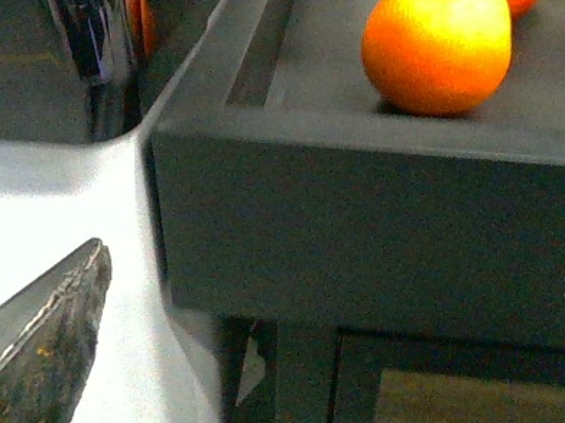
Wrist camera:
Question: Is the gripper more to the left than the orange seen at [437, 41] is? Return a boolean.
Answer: true

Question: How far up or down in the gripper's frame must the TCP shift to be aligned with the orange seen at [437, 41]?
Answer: The gripper should go 3.6 cm down.

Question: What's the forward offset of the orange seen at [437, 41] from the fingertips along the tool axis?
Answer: Estimated 21.1 cm.

